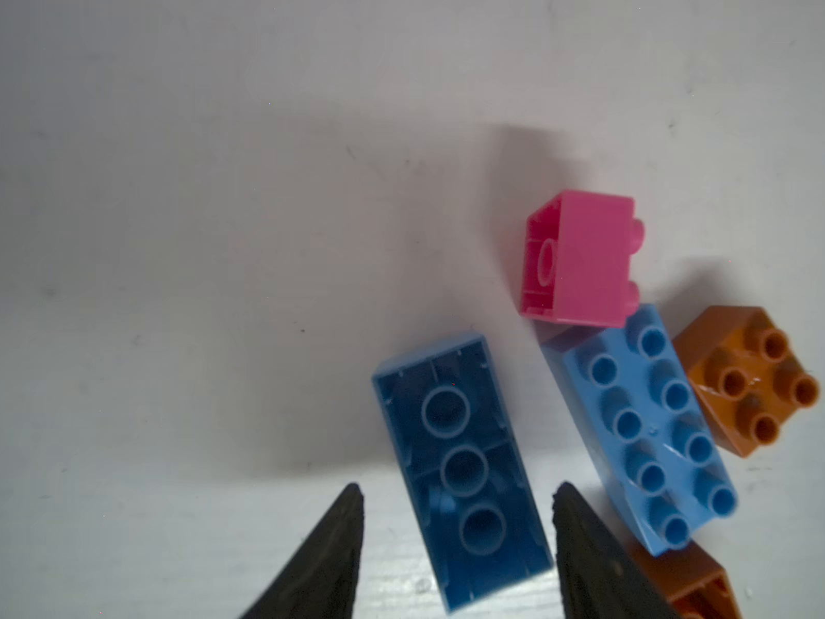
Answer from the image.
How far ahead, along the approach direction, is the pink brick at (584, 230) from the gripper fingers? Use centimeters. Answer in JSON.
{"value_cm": 2.4}

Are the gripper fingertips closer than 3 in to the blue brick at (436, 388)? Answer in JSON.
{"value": true}

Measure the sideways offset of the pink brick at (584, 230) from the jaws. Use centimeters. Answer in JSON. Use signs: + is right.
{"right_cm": 3.3}

